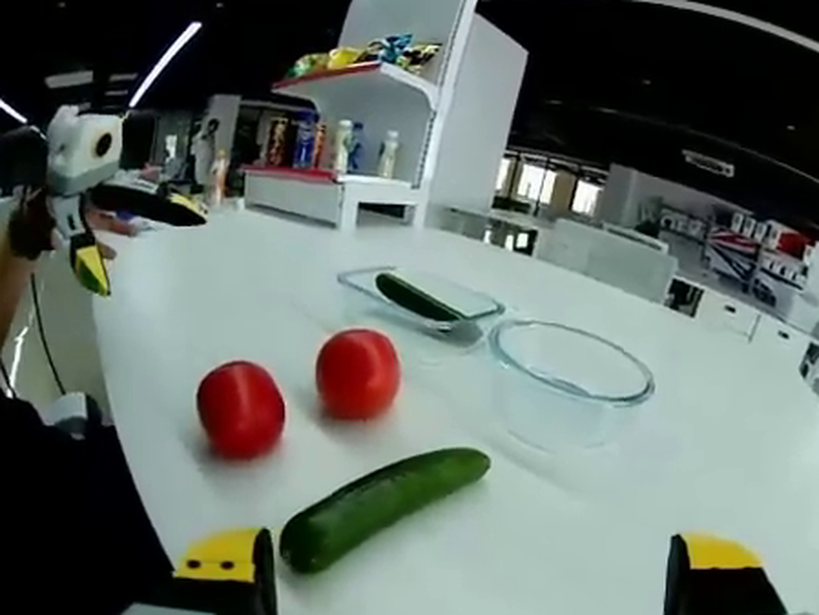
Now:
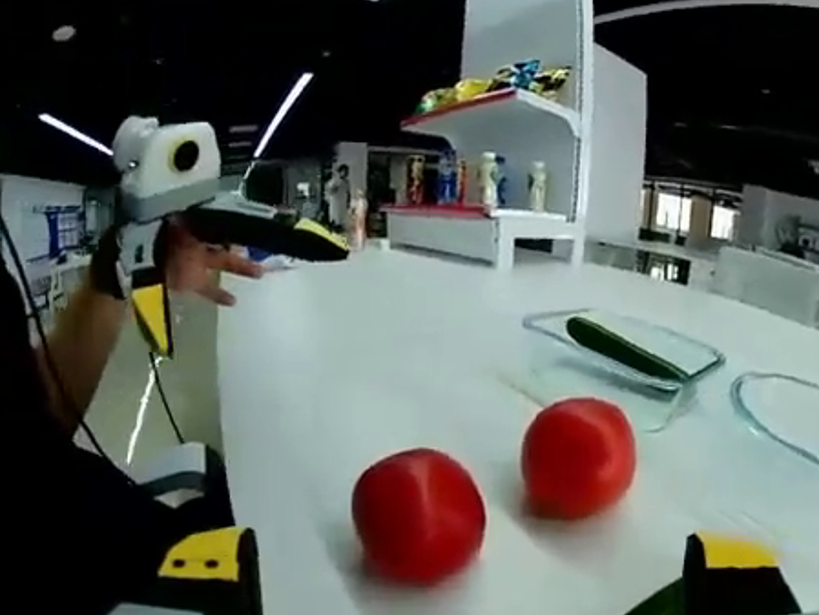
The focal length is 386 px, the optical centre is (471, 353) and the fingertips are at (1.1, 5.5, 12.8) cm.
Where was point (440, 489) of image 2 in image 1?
[252, 389]
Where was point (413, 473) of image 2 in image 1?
[234, 377]
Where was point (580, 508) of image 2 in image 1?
[356, 410]
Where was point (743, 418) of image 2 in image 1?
[496, 354]
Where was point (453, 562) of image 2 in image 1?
[261, 441]
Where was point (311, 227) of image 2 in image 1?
[176, 200]
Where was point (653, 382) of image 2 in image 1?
[433, 324]
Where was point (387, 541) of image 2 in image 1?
[216, 423]
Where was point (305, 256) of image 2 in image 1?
[171, 221]
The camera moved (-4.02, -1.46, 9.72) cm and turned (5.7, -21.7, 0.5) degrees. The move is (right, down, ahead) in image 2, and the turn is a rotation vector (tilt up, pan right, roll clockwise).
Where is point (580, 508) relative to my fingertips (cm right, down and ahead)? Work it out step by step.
In image 1: (356, 410)
Lens distortion: too large to triangulate
Depth by eye ≈ 20.1 cm
Right of the camera ≈ 6.2 cm
Down from the camera ≈ 8.8 cm
From the fingertips = (right, down, depth) − fingertips = (6.2, 8.8, 20.1) − (1.1, 5.5, 12.8) = (5.1, 3.3, 7.3) cm
Would the fingertips close on that exact spot? no
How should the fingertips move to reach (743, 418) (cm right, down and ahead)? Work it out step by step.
In image 1: (496, 354)
Lens distortion: too large to triangulate
Depth by eye ≈ 21.4 cm
Right of the camera ≈ 18.6 cm
Down from the camera ≈ 4.5 cm
From the fingertips = (right, down, depth) − fingertips = (18.6, 4.5, 21.4) − (1.1, 5.5, 12.8) = (17.5, -1.0, 8.6) cm
Would the fingertips close on that exact spot? no
